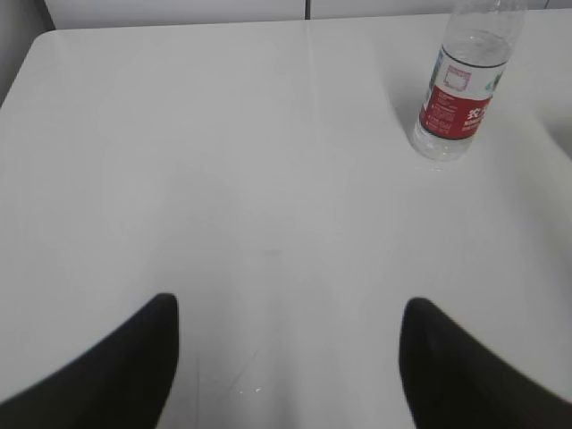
Camera distance of the spot at (x=257, y=264)? Use millimetres. -> 389 mm
Let me know whether the spot at (x=380, y=96) is farther from the camera than 700 mm. -> No
Camera-to-spot at (x=71, y=42) range? Use millimetres. -> 626 mm
When you look at this picture and think about how far things are from the camera, which would you say is nearer, the spot at (x=354, y=176) or the spot at (x=448, y=34)? -> The spot at (x=448, y=34)
In this image, which is closer: the spot at (x=446, y=137) or the spot at (x=24, y=345)? -> The spot at (x=24, y=345)
